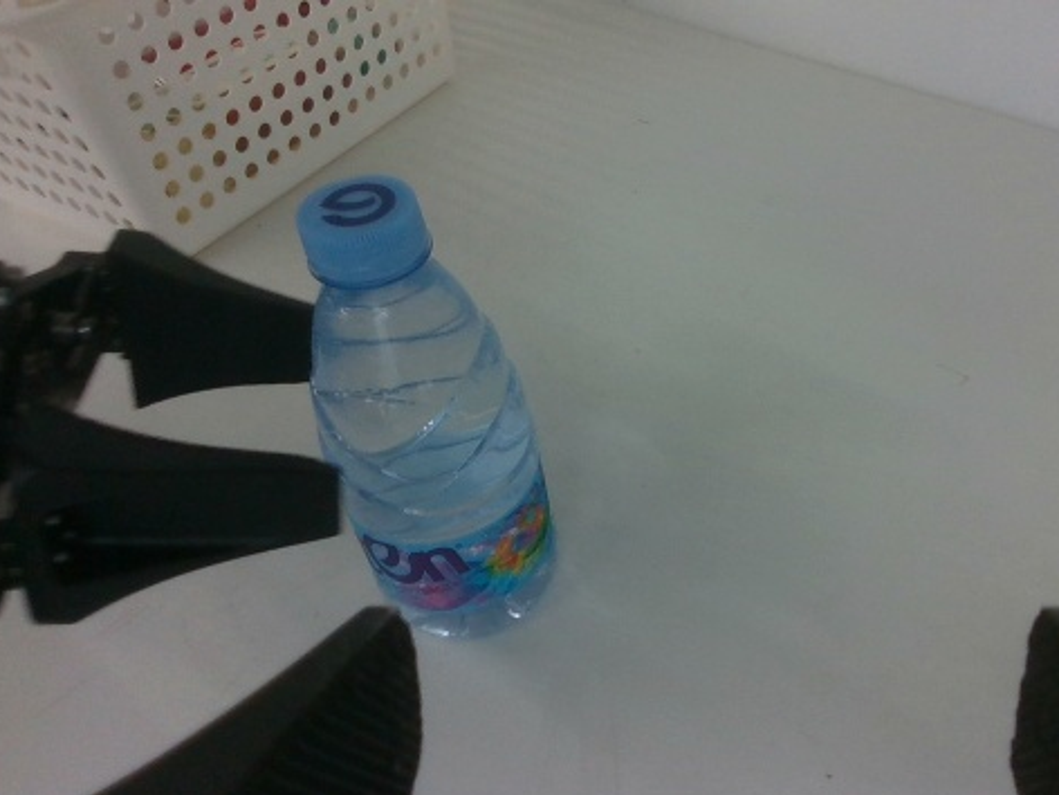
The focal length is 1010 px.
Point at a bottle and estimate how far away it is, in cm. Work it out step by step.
Position in the image: (425, 427)
Opposite edges: (319, 436), (517, 375)
Size in pixels = √((517 - 319)² + (436 - 375)²) = 207 px
Physical size ≈ 6.0 cm
Depth = focal length · physical size / size in pixels = 1010 · 6.0 / 207 = 29.3 cm
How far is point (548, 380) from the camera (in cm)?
46.0
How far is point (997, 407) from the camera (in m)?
0.428
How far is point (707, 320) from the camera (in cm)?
48.2
